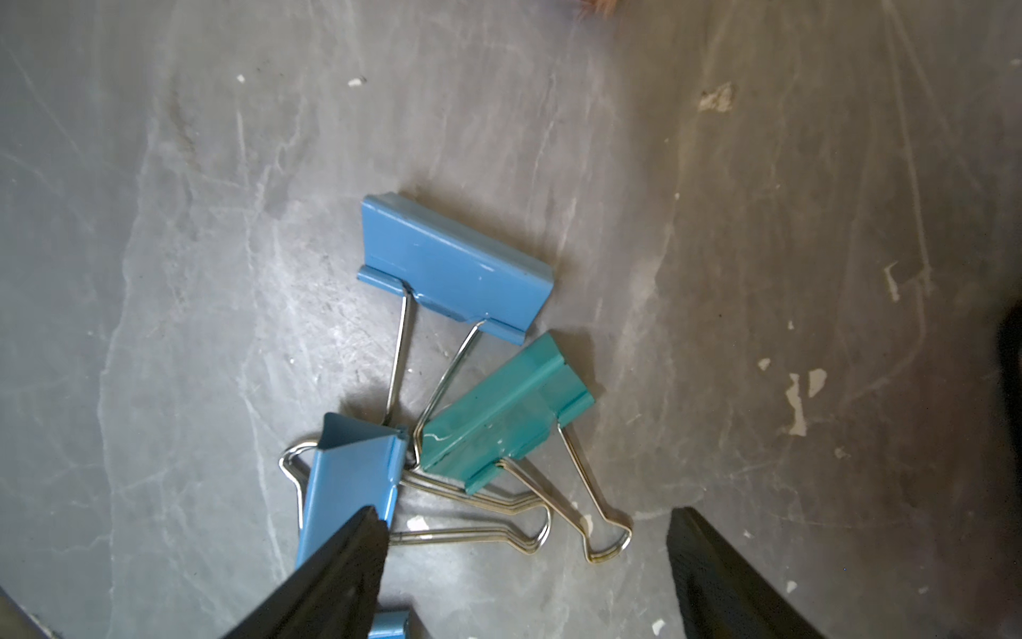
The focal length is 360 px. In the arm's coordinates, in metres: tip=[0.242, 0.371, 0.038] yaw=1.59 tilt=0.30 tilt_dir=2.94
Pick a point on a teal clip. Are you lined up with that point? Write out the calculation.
Teal clip: at (501, 424)
Spot straight below the gripper: (518, 466)
Offset right in the image ≈ -0.006 m
Offset up in the image ≈ 0.018 m
Image right, in the arm's axes = (cos(yaw), sin(yaw)) = (cos(1.59), sin(1.59)) = (-0.019, 1.000)
Image up, in the arm's axes = (-sin(yaw), cos(yaw)) = (-1.000, -0.019)
Move = offset right × image right + offset up × image up = -0.006 × (-0.019, 1.000) + 0.018 × (-1.000, -0.019) = (-0.018, -0.006) m
New position = tip + move = (0.242, 0.371) + (-0.018, -0.006) = (0.224, 0.365) m
Length of the move = √((-0.018)² + (-0.006)²) = 0.019 m
Lined up (within 0.02 m)? 0.019 < 0.02, so yes
